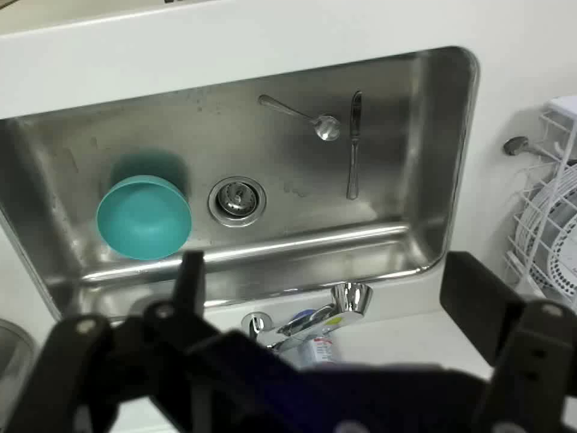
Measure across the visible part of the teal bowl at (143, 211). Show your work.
Actual size ≈ 17.0 cm
Opposite edges: (96, 217), (191, 217)
Size in the image = 191 - 96 = 95 px
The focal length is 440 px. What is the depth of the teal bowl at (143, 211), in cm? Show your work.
Distance = focal length · actual size / size in the image = 440 · 17.0 / 95 = 78.7 cm
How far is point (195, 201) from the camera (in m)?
0.862
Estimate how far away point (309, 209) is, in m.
0.889
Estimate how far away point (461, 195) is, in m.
0.731
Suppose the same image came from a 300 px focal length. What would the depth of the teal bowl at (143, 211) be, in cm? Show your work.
Distance = focal length · actual size / size in the image = 300 · 17.0 / 95 = 53.7 cm
